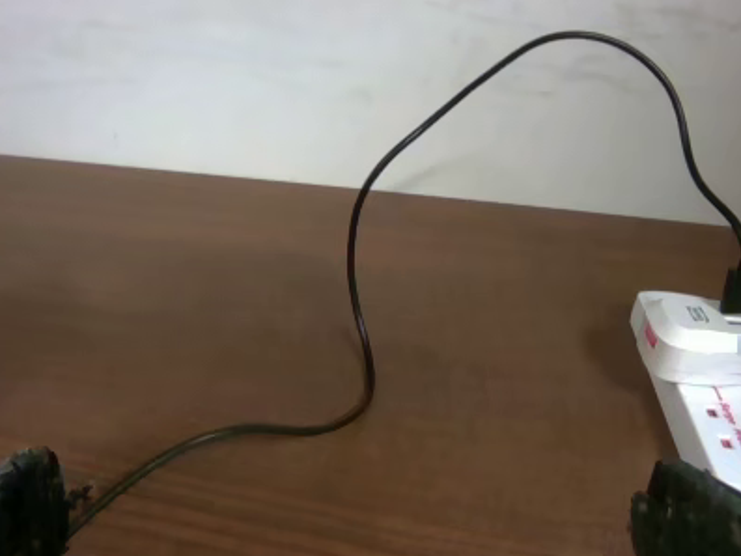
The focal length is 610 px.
Q1. The socket located at <738, 415> sits on which side of the fingers, left or right?
[a] right
[b] left
A1. a

Q2. In the direction the fingers point, how far is the charger located at <363, 301> ahead of the jaws?
[a] 12.8 in
[b] 6.0 in
A2. a

Q3. what depth is the socket located at <738, 415> at
[a] 22.0 in
[b] 12.7 in
A3. b

